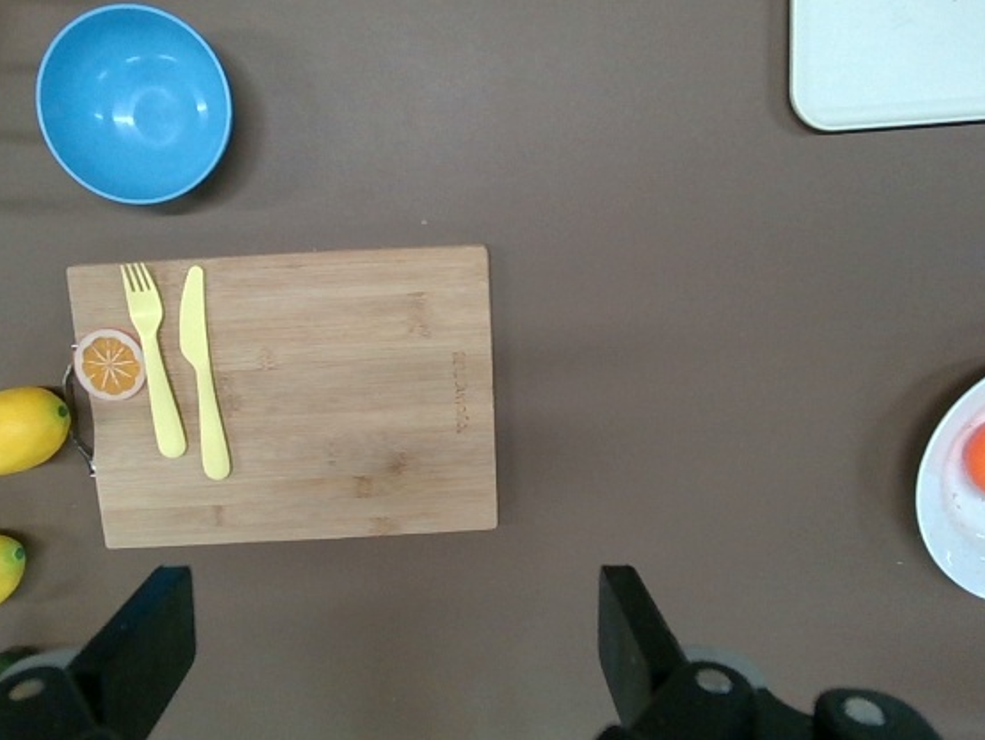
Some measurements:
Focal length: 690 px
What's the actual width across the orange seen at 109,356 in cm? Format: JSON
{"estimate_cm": 5.6}
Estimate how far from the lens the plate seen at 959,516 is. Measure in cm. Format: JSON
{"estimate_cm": 58.7}
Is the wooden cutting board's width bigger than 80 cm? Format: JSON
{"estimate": false}
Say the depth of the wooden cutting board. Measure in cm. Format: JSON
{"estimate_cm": 55.2}
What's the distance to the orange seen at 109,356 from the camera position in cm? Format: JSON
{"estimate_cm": 54.4}
